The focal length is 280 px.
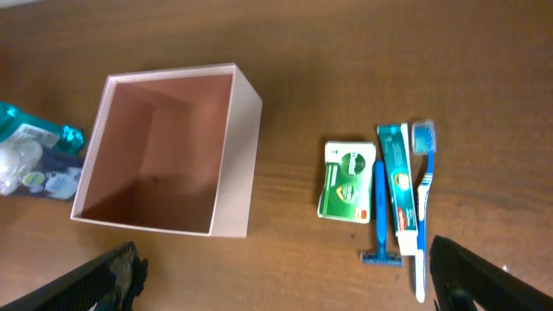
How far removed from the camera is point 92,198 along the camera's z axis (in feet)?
1.171

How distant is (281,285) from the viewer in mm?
326

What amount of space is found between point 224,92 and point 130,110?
14.3 cm

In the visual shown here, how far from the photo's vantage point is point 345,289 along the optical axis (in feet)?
0.999

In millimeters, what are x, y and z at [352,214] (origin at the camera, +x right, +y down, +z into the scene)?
(82, 64, 296)

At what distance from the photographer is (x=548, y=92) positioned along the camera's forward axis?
0.299 metres

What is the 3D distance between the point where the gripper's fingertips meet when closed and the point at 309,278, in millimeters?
251

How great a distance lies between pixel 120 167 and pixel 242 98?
21.1 cm

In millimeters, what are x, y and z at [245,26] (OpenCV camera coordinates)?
(-46, -208, 454)

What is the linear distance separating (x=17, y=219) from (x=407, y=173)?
627mm

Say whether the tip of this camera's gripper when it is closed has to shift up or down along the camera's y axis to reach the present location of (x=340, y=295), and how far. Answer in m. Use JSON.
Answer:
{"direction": "down", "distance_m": 0.119}

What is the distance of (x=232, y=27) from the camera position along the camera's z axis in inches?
18.18

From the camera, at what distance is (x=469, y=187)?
0.296 m

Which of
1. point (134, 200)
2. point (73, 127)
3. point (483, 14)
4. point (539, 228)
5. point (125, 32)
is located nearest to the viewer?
point (539, 228)

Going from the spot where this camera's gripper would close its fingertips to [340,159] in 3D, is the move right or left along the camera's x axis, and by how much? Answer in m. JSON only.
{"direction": "right", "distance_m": 0.074}

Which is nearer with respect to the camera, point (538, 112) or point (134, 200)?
point (538, 112)

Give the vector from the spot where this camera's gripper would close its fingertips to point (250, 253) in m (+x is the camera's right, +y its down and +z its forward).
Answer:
(-0.029, 0.088, 0.252)

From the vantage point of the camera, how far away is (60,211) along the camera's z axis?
46.1 cm

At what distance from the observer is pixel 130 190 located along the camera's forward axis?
41.7cm

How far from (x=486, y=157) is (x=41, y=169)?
562 mm

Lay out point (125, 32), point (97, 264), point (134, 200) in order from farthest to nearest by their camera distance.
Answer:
point (125, 32), point (134, 200), point (97, 264)

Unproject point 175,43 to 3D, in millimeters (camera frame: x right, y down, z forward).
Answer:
(-173, -195, 491)

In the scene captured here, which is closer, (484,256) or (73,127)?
(484,256)

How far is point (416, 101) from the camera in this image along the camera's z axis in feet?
1.110

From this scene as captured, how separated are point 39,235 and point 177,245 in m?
0.271

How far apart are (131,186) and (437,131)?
16.57 inches

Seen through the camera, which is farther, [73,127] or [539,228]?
[73,127]
